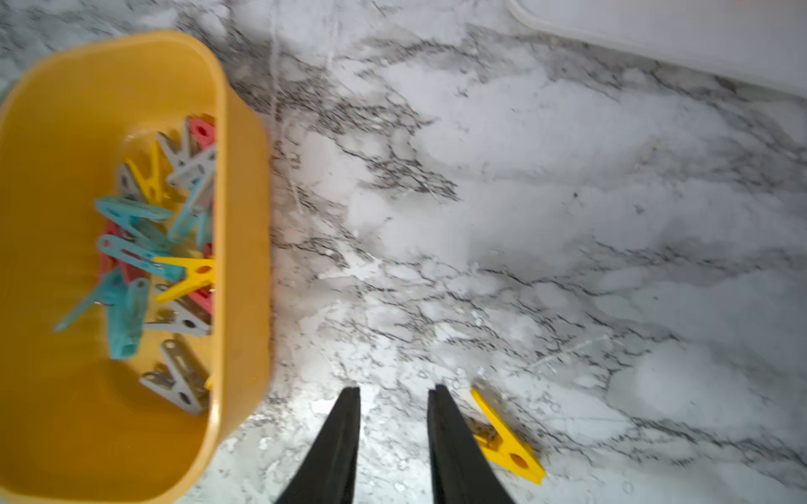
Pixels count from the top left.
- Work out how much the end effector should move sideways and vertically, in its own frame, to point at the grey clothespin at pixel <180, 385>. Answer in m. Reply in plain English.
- The sideways and vertical offset from the gripper's axis to the grey clothespin at pixel <180, 385> is 0.149 metres to the left and 0.082 metres down.
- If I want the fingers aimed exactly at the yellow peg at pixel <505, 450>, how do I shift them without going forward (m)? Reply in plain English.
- Slide 0.065 metres to the right and 0.085 metres down.
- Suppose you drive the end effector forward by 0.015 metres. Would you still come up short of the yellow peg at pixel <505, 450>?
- Yes.
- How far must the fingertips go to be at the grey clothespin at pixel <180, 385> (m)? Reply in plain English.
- Roughly 0.184 metres.
